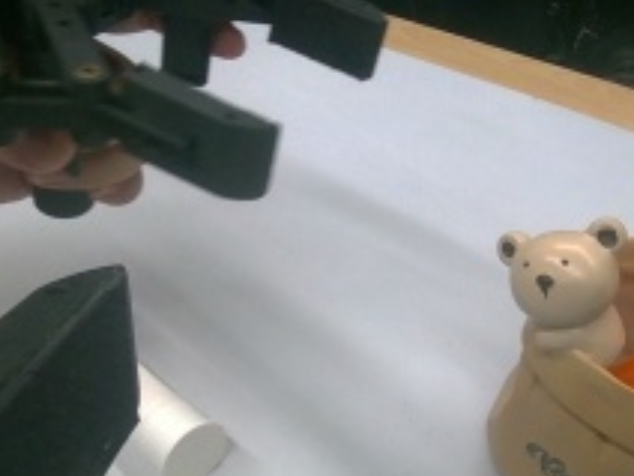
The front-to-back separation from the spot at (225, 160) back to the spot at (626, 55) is 181.0 centimetres.
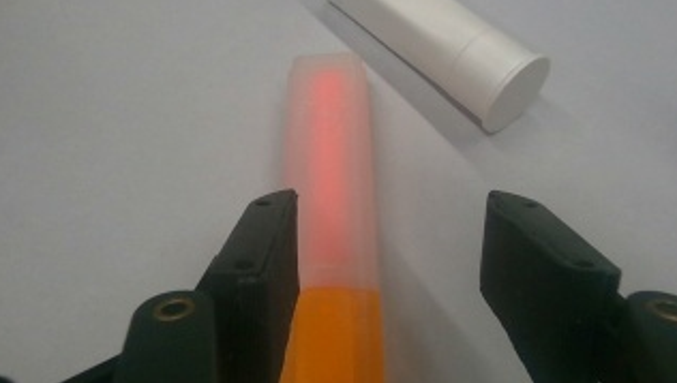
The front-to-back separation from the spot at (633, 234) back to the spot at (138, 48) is 4.9 centimetres.
